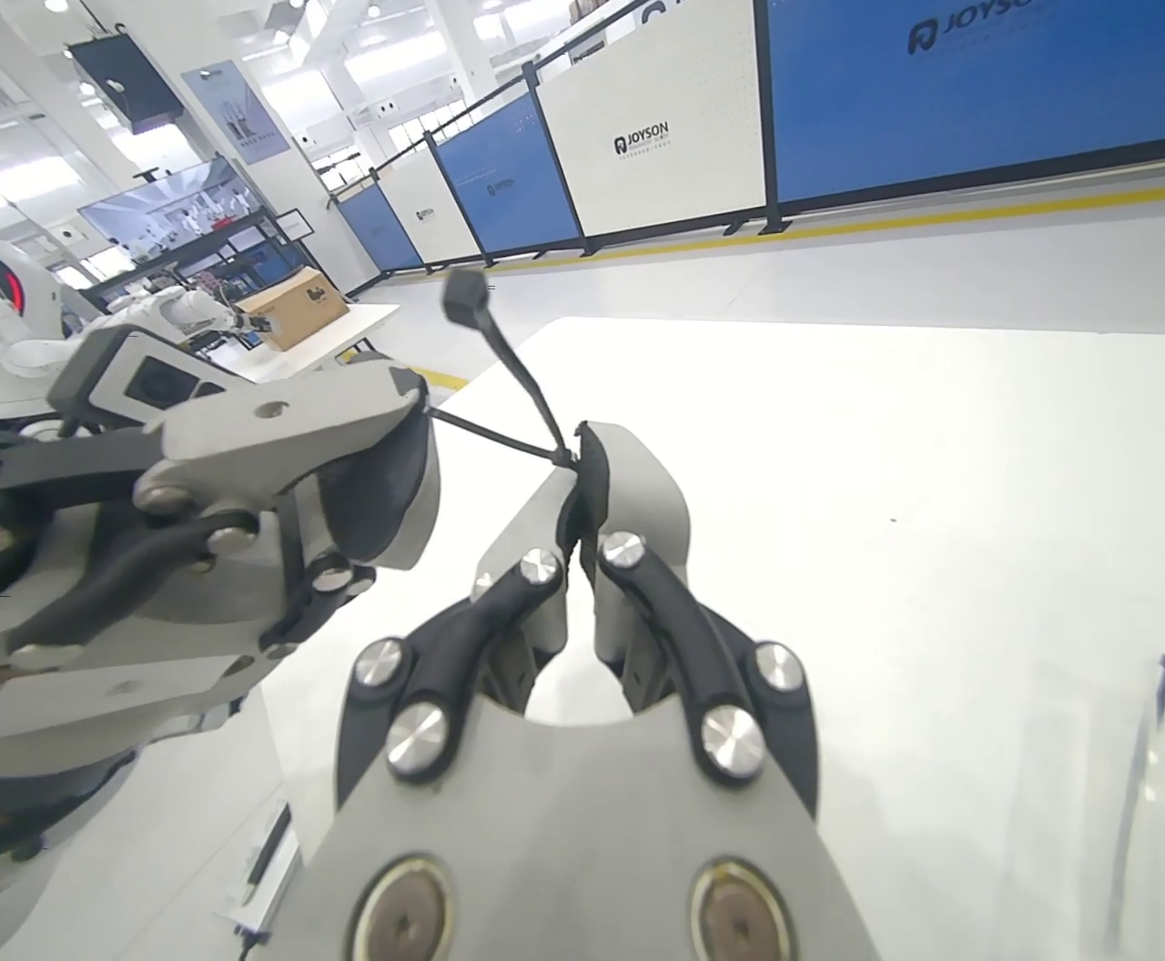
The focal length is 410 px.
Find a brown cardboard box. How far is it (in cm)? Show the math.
Pixel: (301, 305)
Opposite edges: (279, 283), (310, 334)
Size in the image = √((310 − 279)² + (334 − 283)²) = 60 px
Real size ≈ 20.5 cm
Distance from the camera = focal length × real size / size in the image = 410 × 20.5 / 60 = 140.1 cm
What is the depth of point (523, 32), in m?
3.861
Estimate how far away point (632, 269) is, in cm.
242.9
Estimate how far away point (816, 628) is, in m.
0.231
